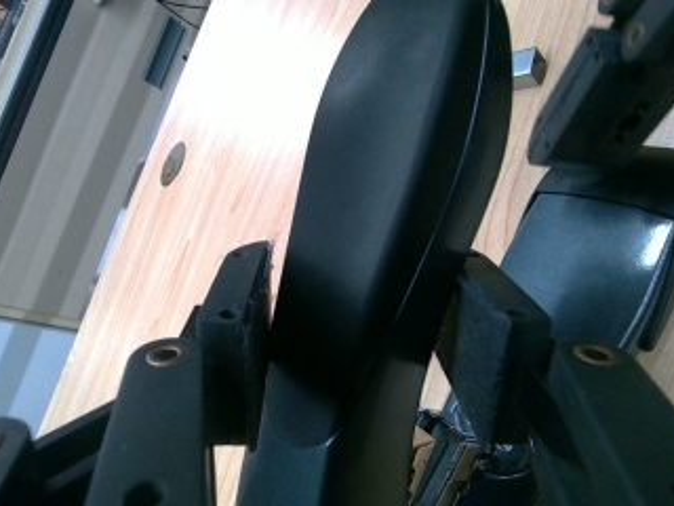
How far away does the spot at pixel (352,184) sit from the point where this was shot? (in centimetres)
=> 7.2cm
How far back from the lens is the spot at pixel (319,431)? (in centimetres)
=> 7.2cm
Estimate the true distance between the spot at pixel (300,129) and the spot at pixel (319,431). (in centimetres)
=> 27.1cm
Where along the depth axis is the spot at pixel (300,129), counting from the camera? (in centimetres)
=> 31.7cm
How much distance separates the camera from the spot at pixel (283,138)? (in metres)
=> 0.329m
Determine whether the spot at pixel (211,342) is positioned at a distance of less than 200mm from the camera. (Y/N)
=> Y
